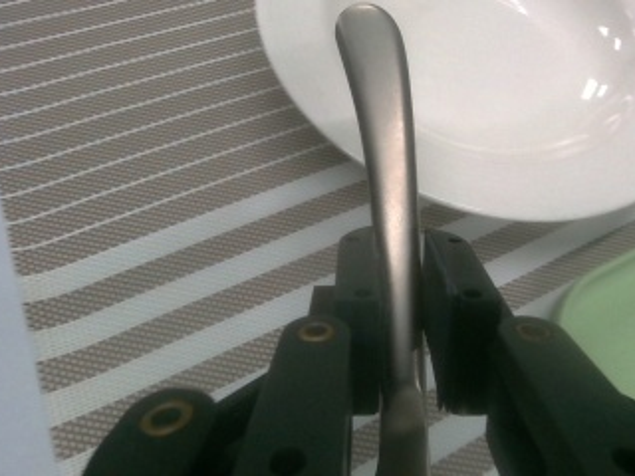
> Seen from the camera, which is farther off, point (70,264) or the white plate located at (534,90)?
Probably the white plate located at (534,90).
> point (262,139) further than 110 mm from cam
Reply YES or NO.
YES.
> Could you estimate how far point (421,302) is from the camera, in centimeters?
I'd estimate 9.2 cm.
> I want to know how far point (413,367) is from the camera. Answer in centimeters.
Roughly 8.9 cm from the viewpoint.
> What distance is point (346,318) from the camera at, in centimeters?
About 7.4 cm from the camera.
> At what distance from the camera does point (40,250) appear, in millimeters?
Depth: 176 mm.
